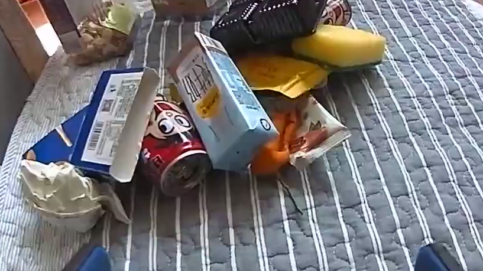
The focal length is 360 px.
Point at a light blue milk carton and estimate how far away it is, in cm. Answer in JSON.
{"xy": [223, 110], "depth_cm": 27.6}
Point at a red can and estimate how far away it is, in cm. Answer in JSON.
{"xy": [173, 152], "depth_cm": 27.0}
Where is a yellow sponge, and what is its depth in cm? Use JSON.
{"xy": [339, 46], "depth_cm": 31.2}
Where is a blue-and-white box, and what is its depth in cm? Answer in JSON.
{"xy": [111, 122], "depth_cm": 27.5}
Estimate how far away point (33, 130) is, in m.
0.352
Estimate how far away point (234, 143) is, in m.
0.266
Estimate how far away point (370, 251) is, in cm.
25.6
